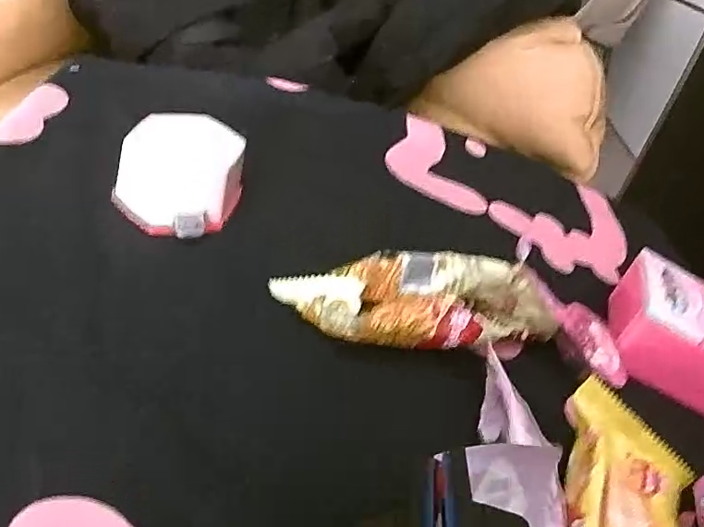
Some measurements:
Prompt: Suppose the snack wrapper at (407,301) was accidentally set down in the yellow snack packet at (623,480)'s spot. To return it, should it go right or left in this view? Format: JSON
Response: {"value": "left"}

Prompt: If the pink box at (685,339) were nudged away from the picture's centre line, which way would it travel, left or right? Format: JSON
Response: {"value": "right"}

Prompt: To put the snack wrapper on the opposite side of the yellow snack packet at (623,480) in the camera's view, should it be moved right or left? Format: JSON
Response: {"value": "right"}

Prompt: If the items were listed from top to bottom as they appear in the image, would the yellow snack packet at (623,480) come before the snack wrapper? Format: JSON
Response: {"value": "no"}

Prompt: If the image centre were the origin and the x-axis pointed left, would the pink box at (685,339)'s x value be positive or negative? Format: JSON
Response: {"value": "negative"}

